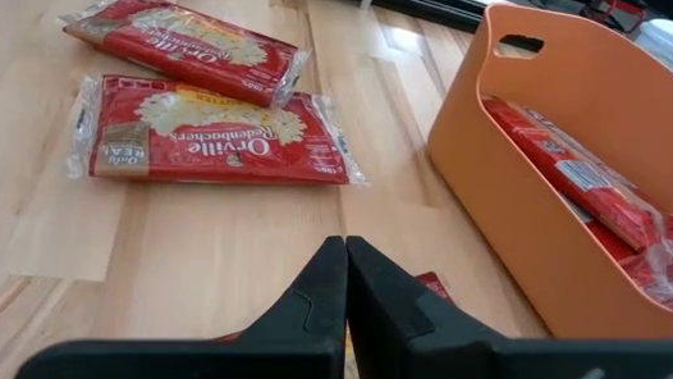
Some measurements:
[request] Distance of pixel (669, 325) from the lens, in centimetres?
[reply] 22.1 cm
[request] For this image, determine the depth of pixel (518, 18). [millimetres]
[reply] 327 mm
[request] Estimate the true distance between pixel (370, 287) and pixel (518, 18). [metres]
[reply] 0.321 m
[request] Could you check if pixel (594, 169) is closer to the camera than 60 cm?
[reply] yep
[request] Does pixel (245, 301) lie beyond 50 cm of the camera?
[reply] nope
